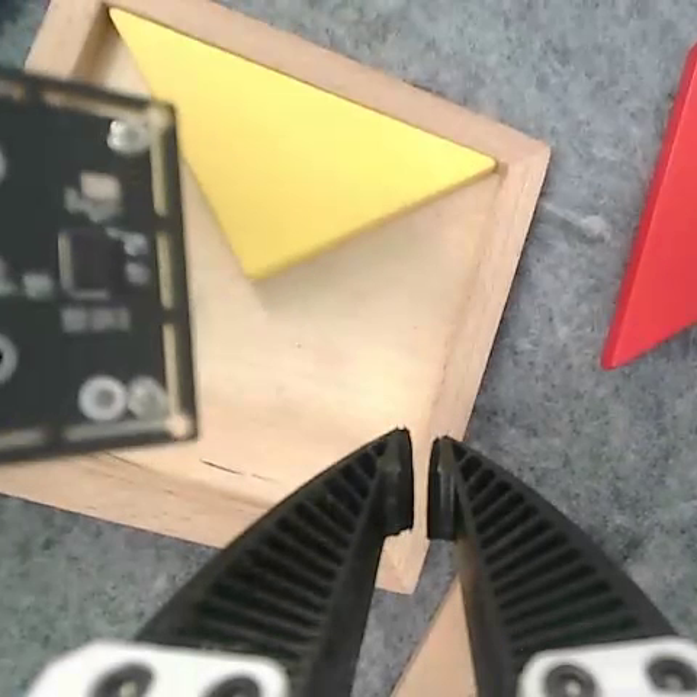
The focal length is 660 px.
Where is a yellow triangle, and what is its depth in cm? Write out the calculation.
Position in the image: (294, 153)
Edge pixels: (237, 256), (305, 85)
Size in the image = sqrt((305 - 237)^2 + (256 - 85)^2) = 184 px
Actual size: about 4.6 cm
Depth = focal length * actual size / size in the image = 660 * 4.6 / 184 = 16.5 cm
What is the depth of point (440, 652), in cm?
16.9
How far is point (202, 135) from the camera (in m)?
0.160
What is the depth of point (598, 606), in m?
0.085
